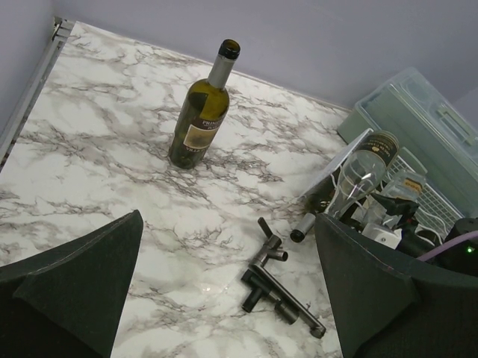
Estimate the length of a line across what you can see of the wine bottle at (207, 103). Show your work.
Real span: about 7.1 cm
Opposite edges: (186, 93), (225, 113)
Span in pixels = sqrt((225 - 186)^2 + (113 - 93)^2) = 44 px
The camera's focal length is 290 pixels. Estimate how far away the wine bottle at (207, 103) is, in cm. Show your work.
Distance from the camera = focal length * real span / span in pixels = 290 * 7.1 / 44 = 46.8 cm
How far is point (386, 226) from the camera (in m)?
0.48
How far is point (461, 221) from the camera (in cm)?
40.8
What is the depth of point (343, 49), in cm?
79.7
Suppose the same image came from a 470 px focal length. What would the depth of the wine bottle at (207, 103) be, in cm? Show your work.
Distance from the camera = focal length * real span / span in pixels = 470 * 7.1 / 44 = 75.8 cm
